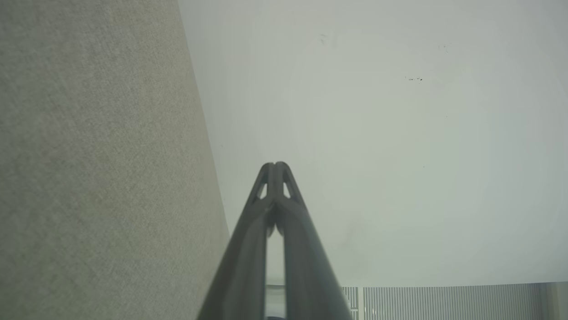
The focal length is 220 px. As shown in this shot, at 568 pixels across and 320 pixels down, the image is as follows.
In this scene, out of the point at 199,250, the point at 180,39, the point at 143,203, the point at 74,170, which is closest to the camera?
the point at 74,170

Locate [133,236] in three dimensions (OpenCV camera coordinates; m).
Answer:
(-0.132, 0.068, 0.192)

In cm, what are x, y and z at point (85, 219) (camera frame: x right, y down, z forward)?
(-13.6, 4.1, 14.7)

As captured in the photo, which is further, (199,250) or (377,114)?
(377,114)

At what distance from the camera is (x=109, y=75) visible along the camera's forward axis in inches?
6.31

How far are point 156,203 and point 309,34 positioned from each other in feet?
1.550

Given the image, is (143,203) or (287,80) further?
(287,80)

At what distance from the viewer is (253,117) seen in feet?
2.066

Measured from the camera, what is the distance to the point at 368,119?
0.624 meters

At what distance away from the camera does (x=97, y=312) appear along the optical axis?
0.520ft

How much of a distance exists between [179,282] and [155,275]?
0.057m

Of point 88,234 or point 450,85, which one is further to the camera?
point 450,85

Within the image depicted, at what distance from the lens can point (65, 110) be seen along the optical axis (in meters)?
0.130

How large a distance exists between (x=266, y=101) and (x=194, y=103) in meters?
0.307

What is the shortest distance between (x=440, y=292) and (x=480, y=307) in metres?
0.242

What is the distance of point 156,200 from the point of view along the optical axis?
223 mm

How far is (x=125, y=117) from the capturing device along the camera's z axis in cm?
17.9

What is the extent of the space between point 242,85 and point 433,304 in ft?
4.611

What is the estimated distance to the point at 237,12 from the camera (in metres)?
0.477

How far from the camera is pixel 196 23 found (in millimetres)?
492

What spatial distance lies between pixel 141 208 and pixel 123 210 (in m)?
0.022

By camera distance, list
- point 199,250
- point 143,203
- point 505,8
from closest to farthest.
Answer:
1. point 143,203
2. point 199,250
3. point 505,8

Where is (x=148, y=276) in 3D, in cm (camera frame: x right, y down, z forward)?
(-13.3, 11.5, 21.4)
